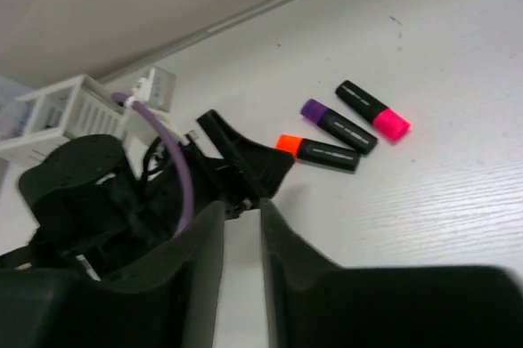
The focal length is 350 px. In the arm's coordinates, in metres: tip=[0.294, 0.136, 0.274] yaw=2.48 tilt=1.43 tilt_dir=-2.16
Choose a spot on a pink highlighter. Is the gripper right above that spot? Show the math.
Pink highlighter: at (384, 119)
Spot straight below the gripper: (373, 298)
Error right in the image ~ 0.049 m
Error up in the image ~ 0.181 m
Image right, in the arm's axes = (cos(yaw), sin(yaw)) = (cos(2.48), sin(2.48)) = (-0.789, 0.614)
Image up, in the arm's axes = (-sin(yaw), cos(yaw)) = (-0.614, -0.789)
Move = error right * image right + error up * image up = 0.049 * (-0.789, 0.614) + 0.181 * (-0.614, -0.789) = (-0.150, -0.113) m
New position = tip + move = (0.294, 0.136) + (-0.150, -0.113) = (0.144, 0.023) m
Length of the move = sqrt((-0.150)**2 + (-0.113)**2) = 0.188 m
Lined up (within 0.02 m)? 0.188 >= 0.02, so no
